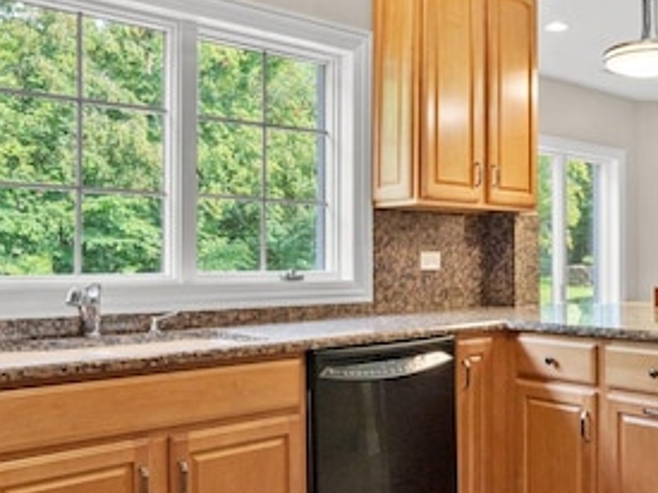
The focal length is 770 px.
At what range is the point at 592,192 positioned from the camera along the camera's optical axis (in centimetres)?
663

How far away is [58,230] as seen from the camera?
9.15 feet

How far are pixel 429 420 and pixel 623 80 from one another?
4.37 metres

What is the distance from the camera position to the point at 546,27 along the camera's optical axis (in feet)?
15.5

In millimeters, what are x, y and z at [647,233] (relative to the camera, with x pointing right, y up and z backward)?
(2900, 122, -6681)

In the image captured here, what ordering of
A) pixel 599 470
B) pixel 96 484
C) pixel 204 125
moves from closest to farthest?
pixel 96 484
pixel 599 470
pixel 204 125

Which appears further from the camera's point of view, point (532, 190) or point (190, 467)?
point (532, 190)

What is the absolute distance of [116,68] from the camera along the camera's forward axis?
2.91 m

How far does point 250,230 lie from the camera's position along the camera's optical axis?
319 cm

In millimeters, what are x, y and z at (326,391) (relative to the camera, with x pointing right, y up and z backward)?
(3, -447, -2421)

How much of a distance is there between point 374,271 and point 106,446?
5.16 ft

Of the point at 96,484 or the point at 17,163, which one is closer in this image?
the point at 96,484

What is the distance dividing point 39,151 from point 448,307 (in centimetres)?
185

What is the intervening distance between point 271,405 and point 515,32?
2025 millimetres

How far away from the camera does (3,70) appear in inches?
106

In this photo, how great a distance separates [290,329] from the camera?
279cm

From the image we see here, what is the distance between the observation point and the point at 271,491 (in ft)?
7.66

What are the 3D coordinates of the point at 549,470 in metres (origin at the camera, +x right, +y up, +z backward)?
(0.81, -0.83, -2.75)

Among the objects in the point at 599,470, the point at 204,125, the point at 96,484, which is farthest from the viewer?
the point at 204,125

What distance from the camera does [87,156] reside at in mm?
2853

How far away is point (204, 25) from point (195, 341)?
1202 millimetres

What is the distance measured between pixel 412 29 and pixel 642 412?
173 centimetres

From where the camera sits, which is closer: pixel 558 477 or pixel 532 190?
pixel 558 477
